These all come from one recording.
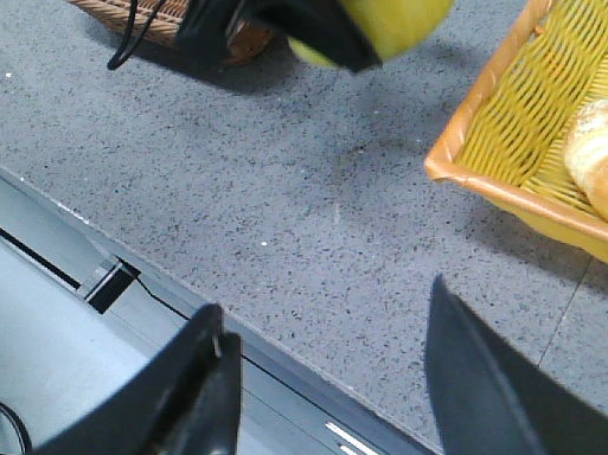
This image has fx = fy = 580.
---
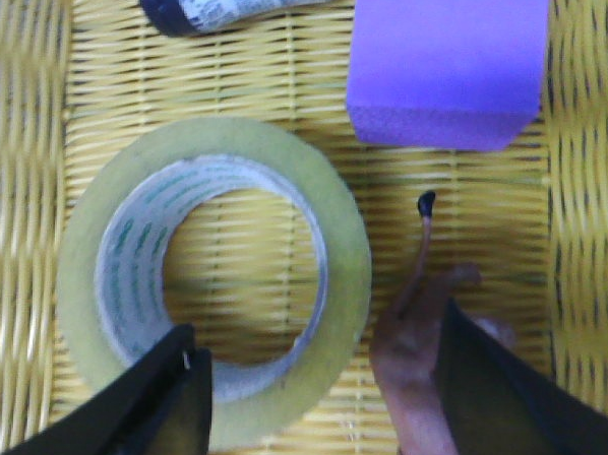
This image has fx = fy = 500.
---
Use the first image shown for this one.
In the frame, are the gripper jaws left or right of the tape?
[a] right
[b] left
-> b
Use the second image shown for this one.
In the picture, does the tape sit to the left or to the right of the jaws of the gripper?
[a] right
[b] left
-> b
